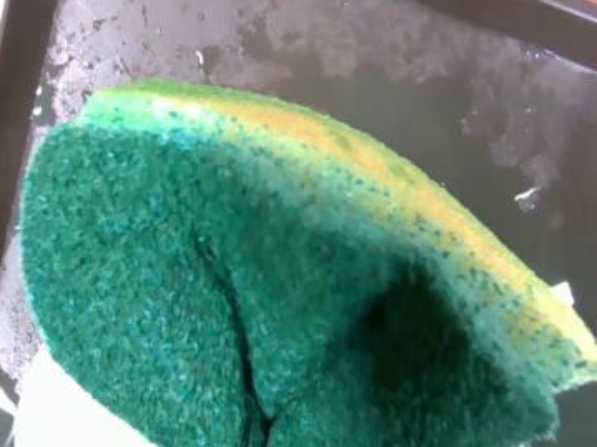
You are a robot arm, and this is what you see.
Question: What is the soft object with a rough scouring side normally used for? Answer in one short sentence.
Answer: It is used for scrubbing and cleaning things such as dishes.

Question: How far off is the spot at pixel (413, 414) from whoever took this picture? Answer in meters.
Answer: About 0.065 m.

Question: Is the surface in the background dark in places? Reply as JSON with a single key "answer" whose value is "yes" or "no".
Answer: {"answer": "yes"}

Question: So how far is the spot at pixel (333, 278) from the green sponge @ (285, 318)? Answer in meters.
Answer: About 0.008 m.

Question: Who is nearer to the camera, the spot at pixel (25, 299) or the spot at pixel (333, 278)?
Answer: The spot at pixel (333, 278).

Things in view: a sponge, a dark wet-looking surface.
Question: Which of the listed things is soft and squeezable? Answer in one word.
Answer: Sponge

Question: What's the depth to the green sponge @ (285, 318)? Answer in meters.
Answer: About 0.067 m.

